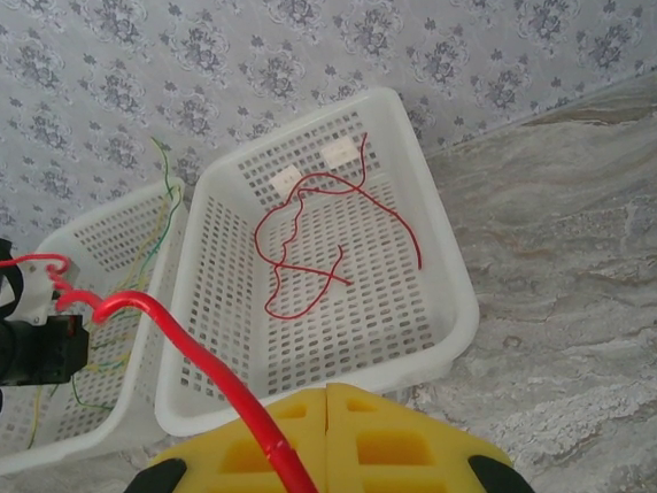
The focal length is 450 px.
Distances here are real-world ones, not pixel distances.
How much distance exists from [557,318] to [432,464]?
1.162ft

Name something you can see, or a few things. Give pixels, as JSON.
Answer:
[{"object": "red cable", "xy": [187, 343]}]

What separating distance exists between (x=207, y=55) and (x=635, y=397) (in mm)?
496

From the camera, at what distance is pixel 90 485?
0.473 m

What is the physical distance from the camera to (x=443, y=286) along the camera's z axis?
339mm

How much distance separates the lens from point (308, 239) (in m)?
0.551

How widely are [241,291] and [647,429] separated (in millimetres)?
378

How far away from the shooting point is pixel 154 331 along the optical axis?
0.428 m

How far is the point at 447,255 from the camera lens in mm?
328

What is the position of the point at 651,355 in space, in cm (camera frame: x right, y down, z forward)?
(23.4, 7.9, 32.7)

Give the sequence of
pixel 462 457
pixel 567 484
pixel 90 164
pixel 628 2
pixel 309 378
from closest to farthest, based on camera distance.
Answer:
pixel 462 457
pixel 567 484
pixel 309 378
pixel 628 2
pixel 90 164

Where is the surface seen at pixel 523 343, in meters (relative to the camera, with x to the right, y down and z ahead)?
(0.160, 0.079, 0.372)

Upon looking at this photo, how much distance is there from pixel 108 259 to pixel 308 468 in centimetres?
69.1

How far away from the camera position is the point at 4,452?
0.494m

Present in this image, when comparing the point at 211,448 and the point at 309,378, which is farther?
the point at 309,378

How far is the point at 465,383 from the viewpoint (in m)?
0.372

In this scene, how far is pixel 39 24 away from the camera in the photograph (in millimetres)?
449
